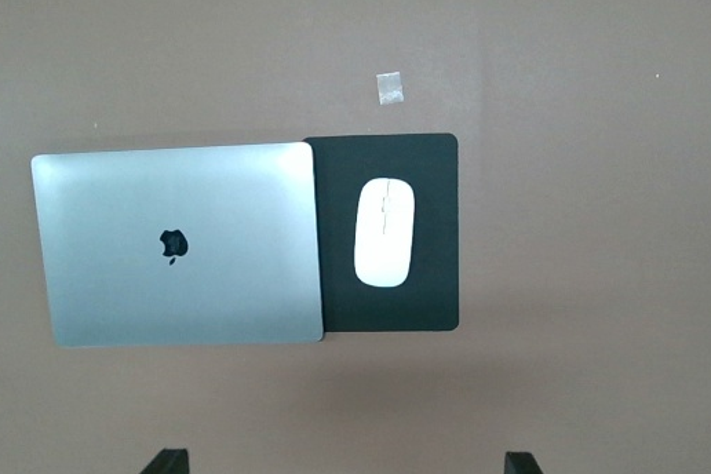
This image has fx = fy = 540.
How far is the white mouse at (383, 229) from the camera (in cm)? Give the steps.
Real span ≈ 11.3 cm
Endpoints: (380, 287), (387, 178)
Span in pixels = √((387 - 380)² + (287 - 178)²) = 109 px
Depth = focal length · real span / span in pixels = 540 · 11.3 / 109 = 56.0 cm
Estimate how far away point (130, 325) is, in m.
0.582
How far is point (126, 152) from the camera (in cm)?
55.3
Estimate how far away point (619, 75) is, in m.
0.526
